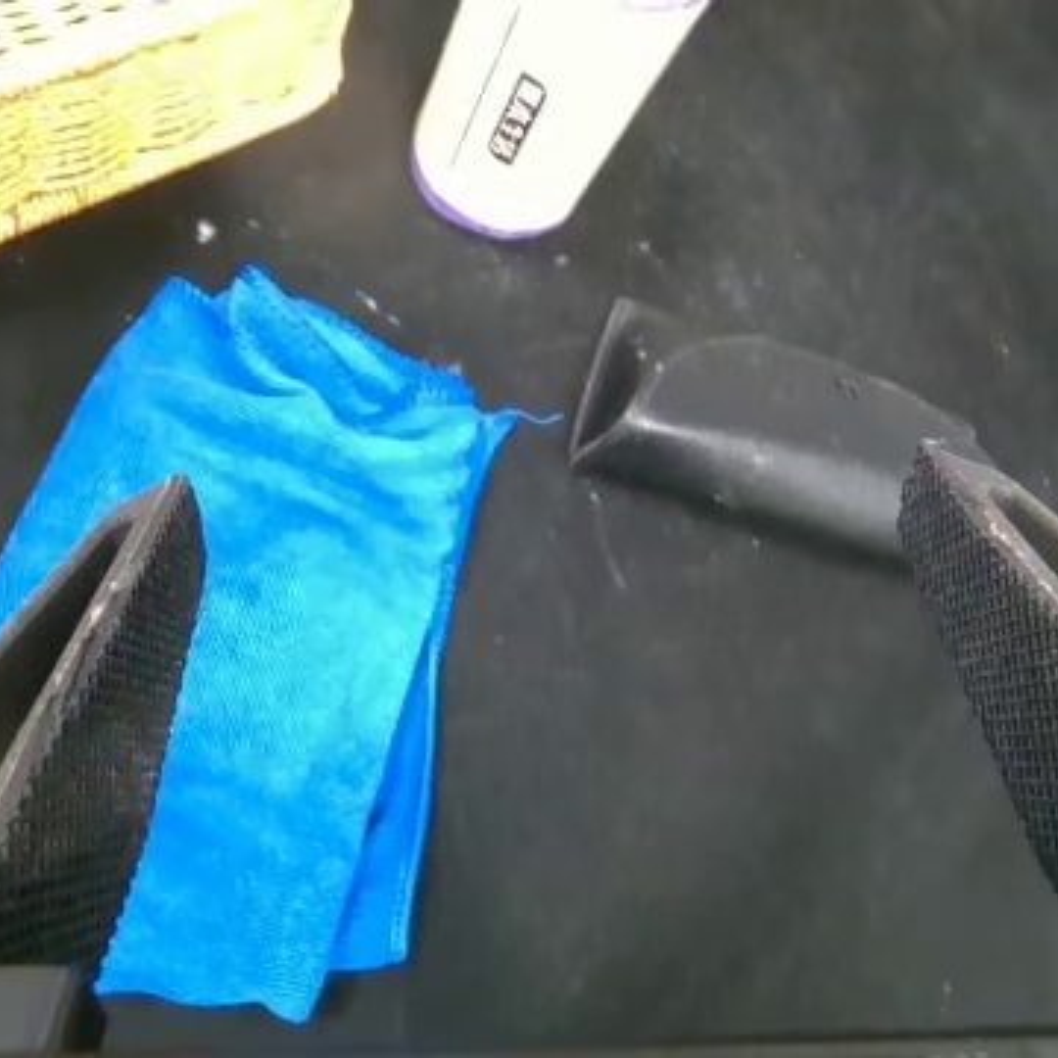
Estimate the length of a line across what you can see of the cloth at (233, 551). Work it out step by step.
True size ≈ 18.6 cm
Edges: (141, 991), (287, 295)
Size in the image = sqrt((287 - 141)^2 + (991 - 295)^2) = 711 px
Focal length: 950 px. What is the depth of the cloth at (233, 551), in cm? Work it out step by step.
Depth = focal length * true size / size in the image = 950 * 18.6 / 711 = 24.9 cm
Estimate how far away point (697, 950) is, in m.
0.284
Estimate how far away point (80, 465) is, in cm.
24.8
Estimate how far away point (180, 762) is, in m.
0.229
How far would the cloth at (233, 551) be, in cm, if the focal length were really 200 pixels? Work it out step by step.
Depth = focal length * true size / size in the image = 200 * 18.6 / 711 = 5.2 cm
